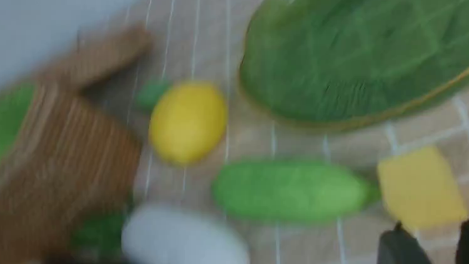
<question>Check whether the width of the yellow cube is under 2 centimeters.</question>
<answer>nope</answer>
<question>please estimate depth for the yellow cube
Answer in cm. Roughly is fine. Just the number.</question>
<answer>33</answer>
